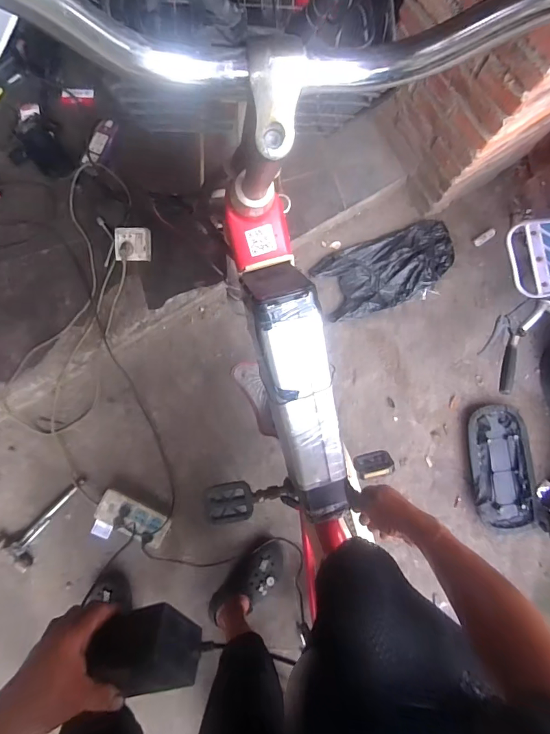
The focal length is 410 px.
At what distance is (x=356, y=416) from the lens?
1158 mm

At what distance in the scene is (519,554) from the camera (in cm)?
115.9

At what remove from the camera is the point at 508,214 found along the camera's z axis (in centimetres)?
118.2

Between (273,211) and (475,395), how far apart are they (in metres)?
0.924

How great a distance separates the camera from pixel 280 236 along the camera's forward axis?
1.611ft

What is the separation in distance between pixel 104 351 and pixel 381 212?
0.871 metres

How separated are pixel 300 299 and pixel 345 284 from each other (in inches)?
28.86

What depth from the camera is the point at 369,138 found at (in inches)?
41.88

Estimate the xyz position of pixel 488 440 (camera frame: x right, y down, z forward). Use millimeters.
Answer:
(565, 190, 1116)

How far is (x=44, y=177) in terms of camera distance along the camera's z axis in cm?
110.3

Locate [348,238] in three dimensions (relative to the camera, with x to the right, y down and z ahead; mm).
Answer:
(214, -379, 1189)

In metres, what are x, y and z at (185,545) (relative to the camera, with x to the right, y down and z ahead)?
(-0.235, 0.463, 1.098)

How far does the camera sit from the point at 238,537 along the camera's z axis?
112.7cm

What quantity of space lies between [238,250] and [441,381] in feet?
2.838

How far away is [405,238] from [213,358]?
2.112 feet

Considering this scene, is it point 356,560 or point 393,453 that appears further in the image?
point 393,453

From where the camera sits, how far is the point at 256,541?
109.0cm

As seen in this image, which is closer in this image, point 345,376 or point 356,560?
point 356,560

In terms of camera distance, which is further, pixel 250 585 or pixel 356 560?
pixel 250 585

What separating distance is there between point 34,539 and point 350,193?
1264mm

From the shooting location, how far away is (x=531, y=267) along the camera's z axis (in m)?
0.939
